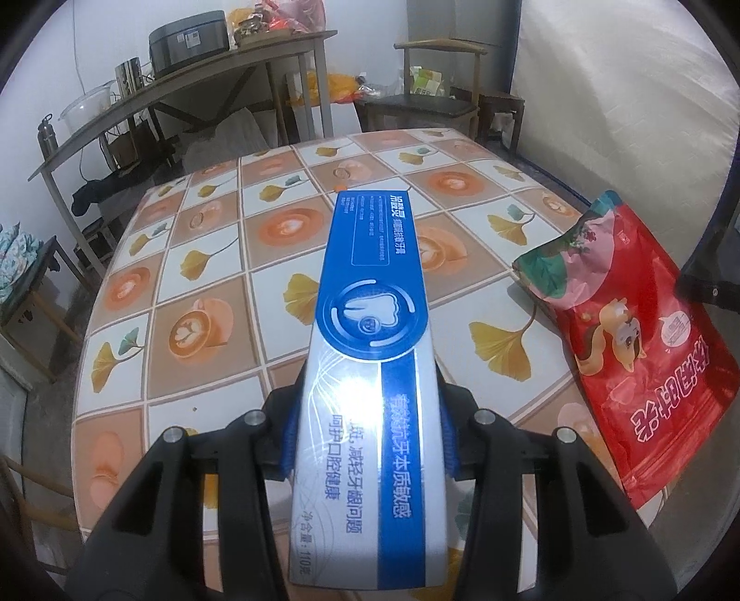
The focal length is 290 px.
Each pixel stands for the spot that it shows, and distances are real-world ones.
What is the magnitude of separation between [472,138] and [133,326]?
1477mm

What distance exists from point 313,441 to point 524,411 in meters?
0.13

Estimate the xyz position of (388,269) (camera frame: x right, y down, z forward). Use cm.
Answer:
(0.7, -1.0, 11.1)

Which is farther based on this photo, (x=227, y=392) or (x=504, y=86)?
(x=504, y=86)

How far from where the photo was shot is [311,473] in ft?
0.20

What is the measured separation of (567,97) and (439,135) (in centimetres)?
138.1

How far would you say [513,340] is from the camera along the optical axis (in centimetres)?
17.1

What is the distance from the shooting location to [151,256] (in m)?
0.26

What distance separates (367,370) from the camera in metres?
0.08

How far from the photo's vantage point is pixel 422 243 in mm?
239

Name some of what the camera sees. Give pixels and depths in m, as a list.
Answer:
- blue-and-white toothpaste box (370, 352): 0.088 m

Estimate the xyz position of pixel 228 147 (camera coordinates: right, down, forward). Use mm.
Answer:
(-659, -688, 1065)

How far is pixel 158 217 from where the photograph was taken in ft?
1.08

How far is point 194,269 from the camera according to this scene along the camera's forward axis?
237mm

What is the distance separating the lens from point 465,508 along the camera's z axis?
0.349 feet

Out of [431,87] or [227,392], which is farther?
[431,87]

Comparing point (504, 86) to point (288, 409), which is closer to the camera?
point (288, 409)

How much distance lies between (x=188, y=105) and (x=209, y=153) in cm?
69.1
